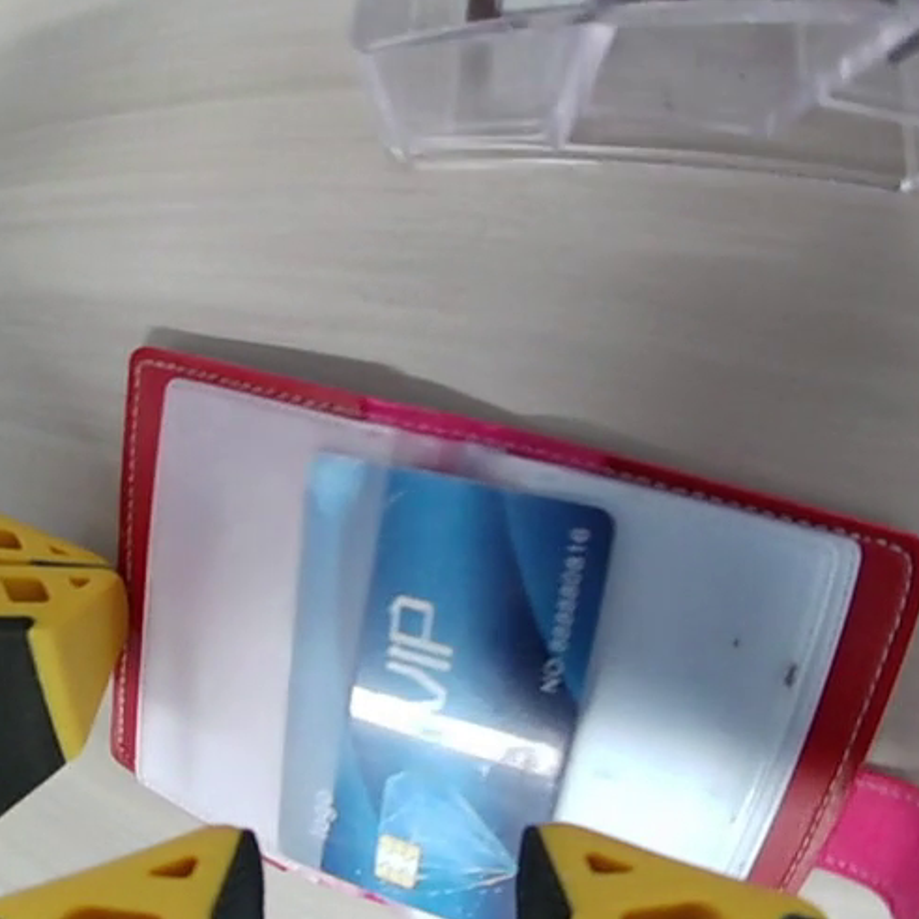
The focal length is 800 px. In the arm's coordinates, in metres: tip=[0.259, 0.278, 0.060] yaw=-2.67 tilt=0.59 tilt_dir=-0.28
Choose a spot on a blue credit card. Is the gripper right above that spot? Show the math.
Blue credit card: pixel (452, 590)
Going straight down, the gripper lands at: (524, 742)
Error right in the picture ≈ -0.013 m
Error up in the picture ≈ 0.025 m
Picture right, in the arm's axes = (cos(yaw), sin(yaw)) = (cos(-2.67), sin(-2.67)) = (-0.891, -0.454)
Picture up, in the arm's axes = (-sin(yaw), cos(yaw)) = (0.454, -0.891)
Move = error right × picture right + error up × picture up = -0.013 × (-0.891, -0.454) + 0.025 × (0.454, -0.891) = (0.023, -0.016) m
Goal = tip + move = (0.259, 0.278) + (0.023, -0.016) = (0.282, 0.262) m
Distance to move = √(0.023² + (-0.016)²) = 0.028 m
Lined up (within 0.02 m)? 0.028 ≥ 0.02, so no
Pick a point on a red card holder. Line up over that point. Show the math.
Red card holder: pixel (858, 824)
Going straight down, the gripper lands at: (524, 742)
Error right in the picture ≈ 0.062 m
Error up in the picture ≈ -0.013 m
Picture right, in the arm's axes = (cos(yaw), sin(yaw)) = (cos(-2.67), sin(-2.67)) = (-0.891, -0.454)
Picture up, in the arm's axes = (-sin(yaw), cos(yaw)) = (0.454, -0.891)
Move = error right × picture right + error up × picture up = 0.062 × (-0.891, -0.454) + (-0.013) × (0.454, -0.891) = (-0.061, -0.017) m
Goal = tip + move = (0.259, 0.278) + (-0.061, -0.017) = (0.198, 0.261) m
Distance to move = √((-0.061)² + (-0.017)²) = 0.063 m
Already lined up (within 0.02 m)? 0.063 ≥ 0.02, so no
